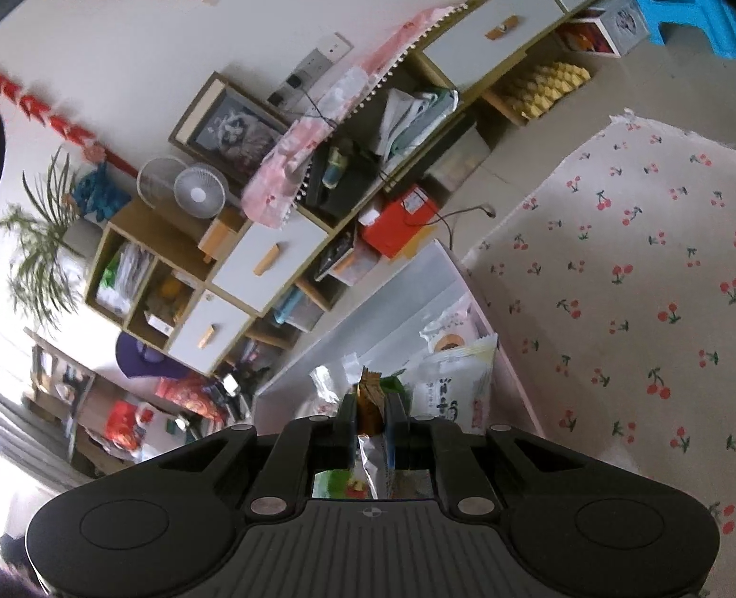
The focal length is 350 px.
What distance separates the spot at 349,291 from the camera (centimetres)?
Depth: 117.3 centimetres.
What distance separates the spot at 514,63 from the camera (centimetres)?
Depth: 76.3 centimetres.
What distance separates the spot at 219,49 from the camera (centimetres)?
Depth: 86.6 centimetres.
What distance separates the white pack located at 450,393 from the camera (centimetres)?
Depth: 17.6 centimetres.
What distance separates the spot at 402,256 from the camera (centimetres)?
Depth: 103.4 centimetres.
